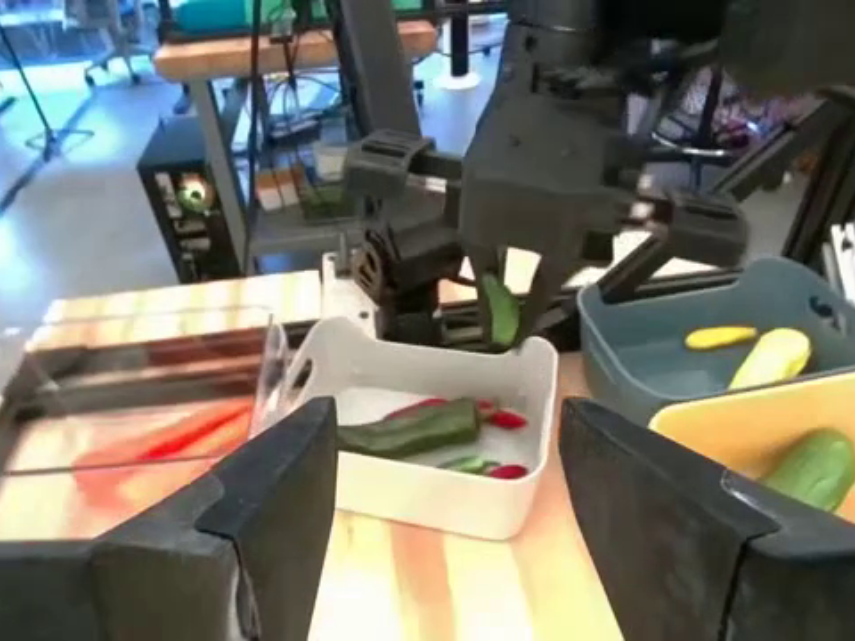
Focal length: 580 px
(1) Would the jaws have to travel up or down in the wrist-cam image to be aimed directly at the small green vegetable at (811, 478)?
Solution: down
(2) Depth to the small green vegetable at (811, 478), please. Answer in centimetres.
Solution: 38.0
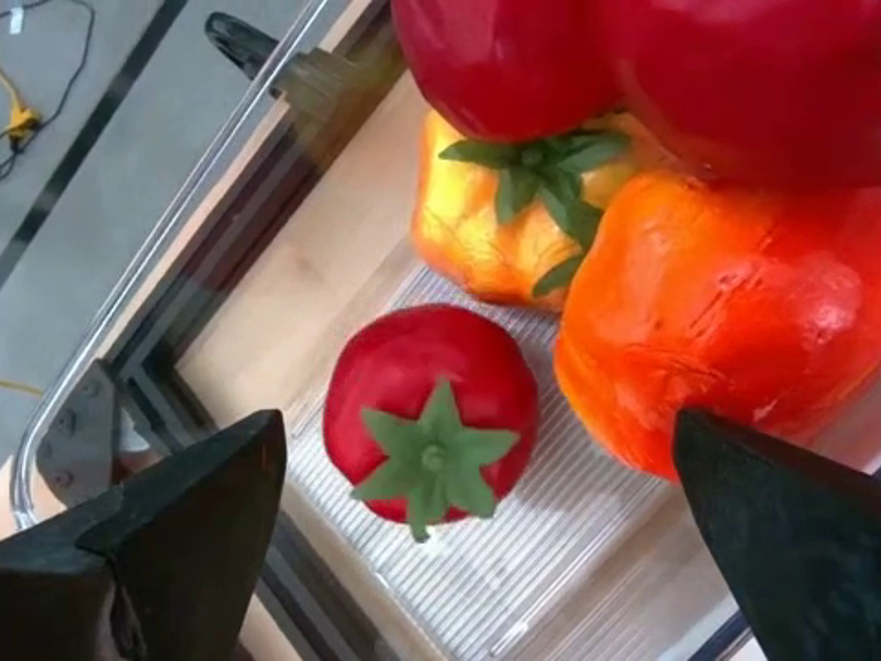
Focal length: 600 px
(3) Would the jaws have to travel up or down in the wrist-cam image to be aimed directly at the red tomato at (757, 76)?
Solution: up
(4) Depth to the red tomato at (757, 76), please. Answer in centimetres.
Solution: 7.7
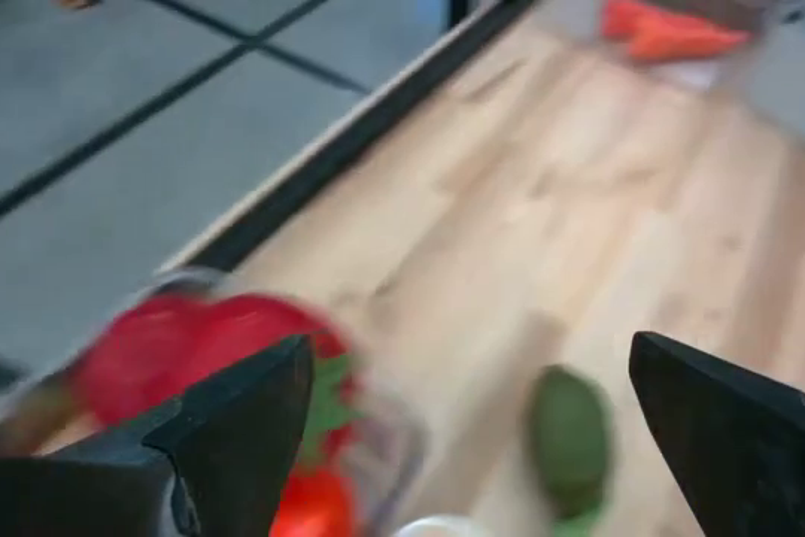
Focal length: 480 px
(5) Depth to the red tomato at (143, 345), please. Answer in centimetres.
Solution: 19.2
